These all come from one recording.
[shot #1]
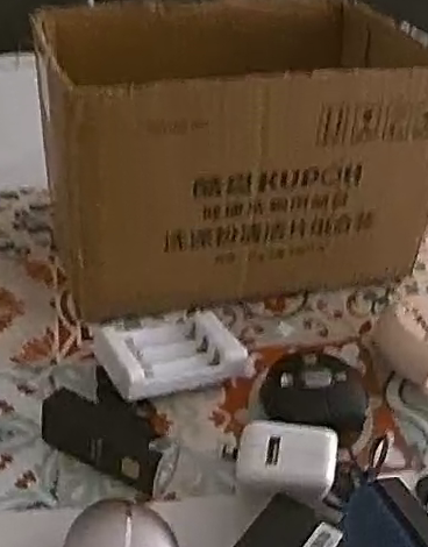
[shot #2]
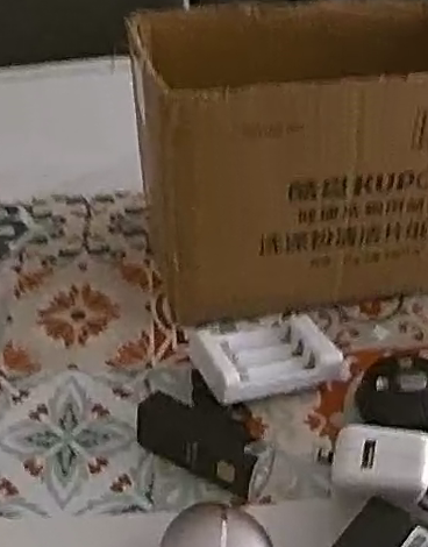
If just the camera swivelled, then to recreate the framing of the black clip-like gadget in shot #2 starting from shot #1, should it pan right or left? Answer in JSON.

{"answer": "left"}

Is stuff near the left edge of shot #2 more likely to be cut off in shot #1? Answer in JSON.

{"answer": "yes"}

